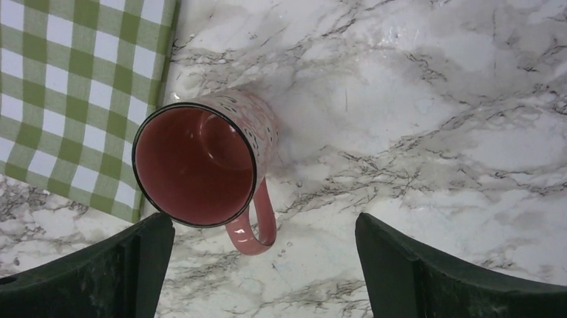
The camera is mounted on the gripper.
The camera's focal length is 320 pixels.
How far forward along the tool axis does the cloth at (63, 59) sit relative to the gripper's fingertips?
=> About 0.216 m
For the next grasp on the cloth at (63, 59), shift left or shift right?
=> Left
